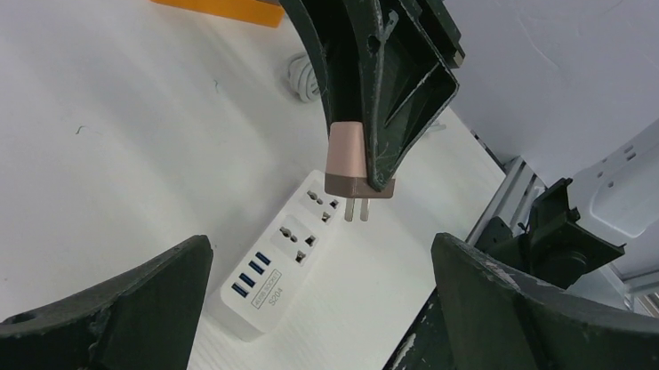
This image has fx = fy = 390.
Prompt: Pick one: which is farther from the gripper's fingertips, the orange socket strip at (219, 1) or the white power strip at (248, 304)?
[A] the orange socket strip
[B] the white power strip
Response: A

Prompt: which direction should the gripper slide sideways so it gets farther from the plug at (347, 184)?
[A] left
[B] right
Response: A

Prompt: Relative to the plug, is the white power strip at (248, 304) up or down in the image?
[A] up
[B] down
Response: B

